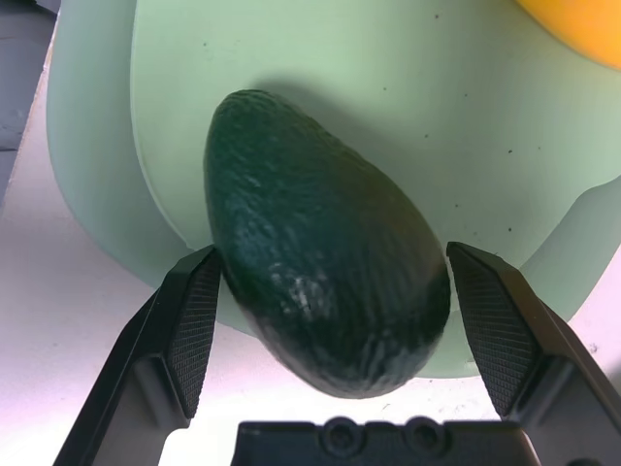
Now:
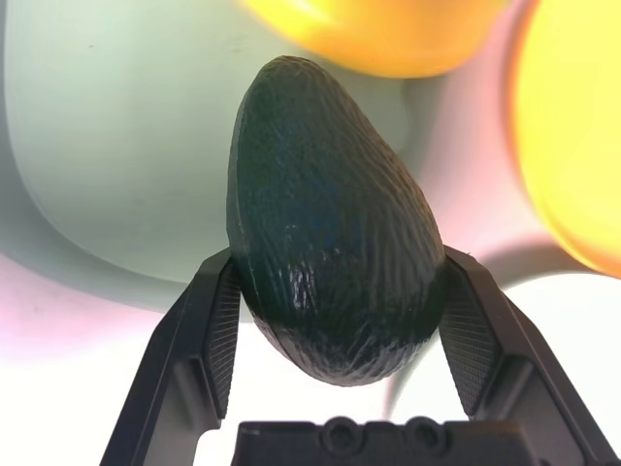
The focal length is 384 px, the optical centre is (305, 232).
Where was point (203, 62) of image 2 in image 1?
[382, 38]
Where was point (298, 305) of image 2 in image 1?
moved
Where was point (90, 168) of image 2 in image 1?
hidden
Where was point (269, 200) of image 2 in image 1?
moved
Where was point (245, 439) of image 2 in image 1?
on the gripper
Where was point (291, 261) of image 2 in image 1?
moved
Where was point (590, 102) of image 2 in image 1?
out of view
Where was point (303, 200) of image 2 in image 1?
moved
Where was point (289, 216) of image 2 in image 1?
moved
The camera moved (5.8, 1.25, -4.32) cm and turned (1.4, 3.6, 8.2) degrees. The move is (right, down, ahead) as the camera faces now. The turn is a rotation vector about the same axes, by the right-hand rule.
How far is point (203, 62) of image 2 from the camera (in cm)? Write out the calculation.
In image 1: (382, 38)
Lens distortion: small
Corrected for the turn = (382, 38) rotated by (-1.4, -3.6, -8.2) degrees = (329, 44)
Shift in x = 329 - 203 = 126 px
Pixels from centre = 329 - 305 = 24 px
Depth = (focal length × move right - pixels from centre × move ahead) / shift = (384 × 5.8 - 24 × (-4.32)) / 126 = (2227.2 - (-103.68)) / 126 = 2330.88 / 126 = 18.5 cm
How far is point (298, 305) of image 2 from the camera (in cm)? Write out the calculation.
In image 1: it moved, so can't triangulate
Depth by eye ≈ 9.9 cm
